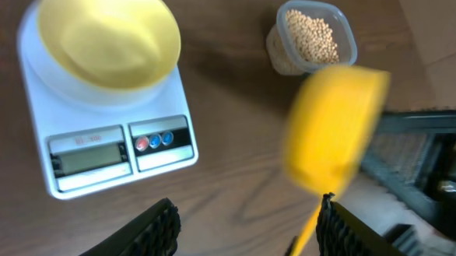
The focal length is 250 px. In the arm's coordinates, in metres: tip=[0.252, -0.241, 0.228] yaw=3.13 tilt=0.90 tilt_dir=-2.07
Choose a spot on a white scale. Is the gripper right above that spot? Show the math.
White scale: pixel (114, 142)
Where the gripper would land: (144, 209)
Offset right in the picture ~ -0.043 m
Offset up in the picture ~ 0.069 m
Picture right, in the arm's axes = (cos(yaw), sin(yaw)) = (cos(3.13), sin(3.13)) = (-1.000, 0.012)
Picture up, in the arm's axes = (-sin(yaw), cos(yaw)) = (-0.012, -1.000)
Move = offset right * picture right + offset up * picture up = -0.043 * (-1.000, 0.012) + 0.069 * (-0.012, -1.000) = (0.042, -0.070) m
New position = tip + move = (0.252, -0.241) + (0.042, -0.070) = (0.294, -0.311) m
Distance to move = sqrt(0.042**2 + (-0.070)**2) = 0.082 m
Lined up (within 0.02 m)? 0.082 >= 0.02, so no
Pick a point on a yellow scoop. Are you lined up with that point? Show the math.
Yellow scoop: pixel (338, 104)
Where the gripper would land: (144, 209)
Offset right in the picture ~ 0.031 m
Offset up in the picture ~ 0.045 m
Picture right, in the arm's axes = (cos(yaw), sin(yaw)) = (cos(3.13), sin(3.13)) = (-1.000, 0.012)
Picture up, in the arm's axes = (-sin(yaw), cos(yaw)) = (-0.012, -1.000)
Move = offset right * picture right + offset up * picture up = 0.031 * (-1.000, 0.012) + 0.045 * (-0.012, -1.000) = (-0.032, -0.045) m
New position = tip + move = (0.252, -0.241) + (-0.032, -0.045) = (0.220, -0.286) m
Distance to move = sqrt((-0.032)**2 + (-0.045)**2) = 0.055 m
Lined up (within 0.02 m)? 0.055 >= 0.02, so no
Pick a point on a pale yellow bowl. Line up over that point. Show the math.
Pale yellow bowl: pixel (110, 33)
Where the gripper would land: (144, 209)
Offset right in the picture ~ -0.066 m
Offset up in the picture ~ 0.180 m
Picture right, in the arm's axes = (cos(yaw), sin(yaw)) = (cos(3.13), sin(3.13)) = (-1.000, 0.012)
Picture up, in the arm's axes = (-sin(yaw), cos(yaw)) = (-0.012, -1.000)
Move = offset right * picture right + offset up * picture up = -0.066 * (-1.000, 0.012) + 0.180 * (-0.012, -1.000) = (0.064, -0.181) m
New position = tip + move = (0.252, -0.241) + (0.064, -0.181) = (0.316, -0.422) m
Distance to move = sqrt(0.064**2 + (-0.181)**2) = 0.192 m
Lined up already (within 0.02 m)? 0.192 >= 0.02, so no
